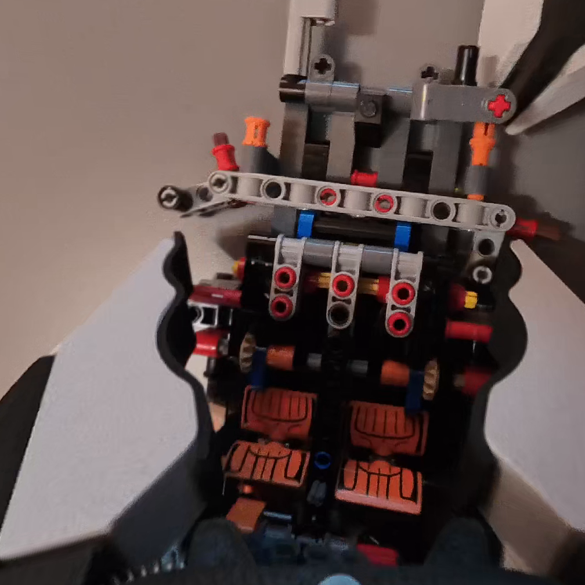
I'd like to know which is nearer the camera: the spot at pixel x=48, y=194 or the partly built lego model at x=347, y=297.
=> partly built lego model at x=347, y=297
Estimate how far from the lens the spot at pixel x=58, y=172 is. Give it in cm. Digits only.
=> 18.0
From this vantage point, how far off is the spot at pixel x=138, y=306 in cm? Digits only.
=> 10.4
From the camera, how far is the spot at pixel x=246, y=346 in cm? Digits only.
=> 13.7
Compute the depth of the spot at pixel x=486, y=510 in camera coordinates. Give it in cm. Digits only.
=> 7.0
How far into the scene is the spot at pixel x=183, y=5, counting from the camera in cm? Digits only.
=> 16.5
